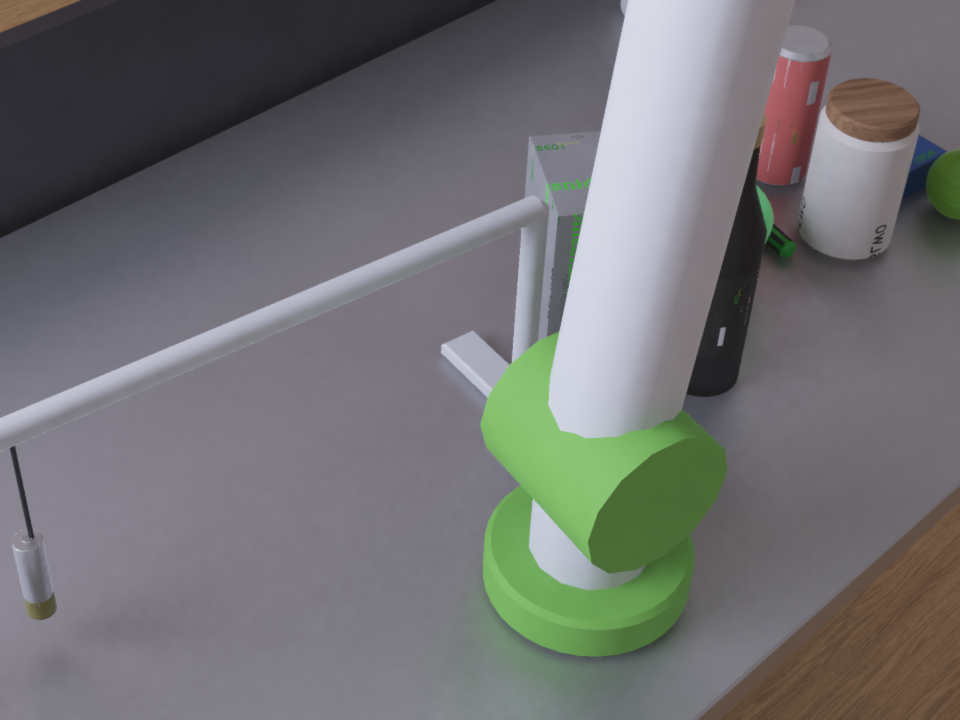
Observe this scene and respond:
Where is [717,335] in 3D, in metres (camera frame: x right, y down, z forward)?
(0.172, -0.018, 1.203)

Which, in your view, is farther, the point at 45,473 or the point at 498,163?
the point at 498,163

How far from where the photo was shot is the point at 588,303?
0.926 m

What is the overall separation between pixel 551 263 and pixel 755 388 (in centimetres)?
19.8

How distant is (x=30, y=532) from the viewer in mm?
985

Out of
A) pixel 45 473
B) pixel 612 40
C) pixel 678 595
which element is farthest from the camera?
pixel 612 40

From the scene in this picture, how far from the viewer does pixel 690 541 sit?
109.3 centimetres

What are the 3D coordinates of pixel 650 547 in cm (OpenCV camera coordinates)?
(10.5, 11.5, 101.7)

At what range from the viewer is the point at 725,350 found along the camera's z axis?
121.5cm

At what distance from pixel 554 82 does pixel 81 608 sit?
28.19 inches

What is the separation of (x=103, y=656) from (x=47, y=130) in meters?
0.477

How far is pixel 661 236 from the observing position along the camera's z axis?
879 millimetres

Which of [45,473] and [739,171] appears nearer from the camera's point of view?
[739,171]

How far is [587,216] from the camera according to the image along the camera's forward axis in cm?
91.2

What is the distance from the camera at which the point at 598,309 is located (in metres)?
0.923

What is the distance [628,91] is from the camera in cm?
84.7

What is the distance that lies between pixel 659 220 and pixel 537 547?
0.911 feet
